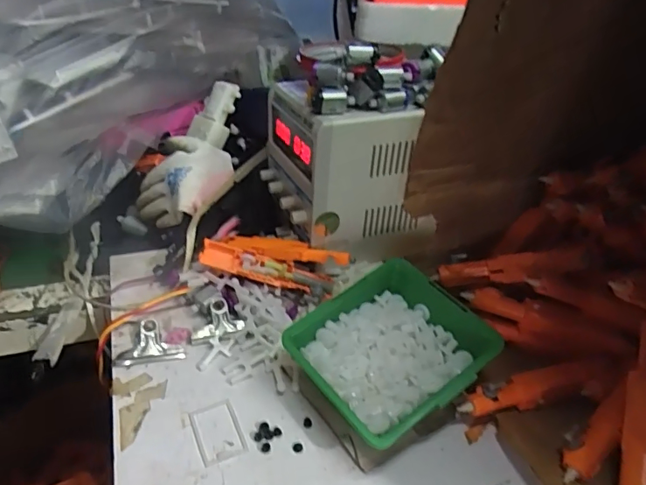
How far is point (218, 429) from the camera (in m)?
0.35
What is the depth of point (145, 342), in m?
0.40
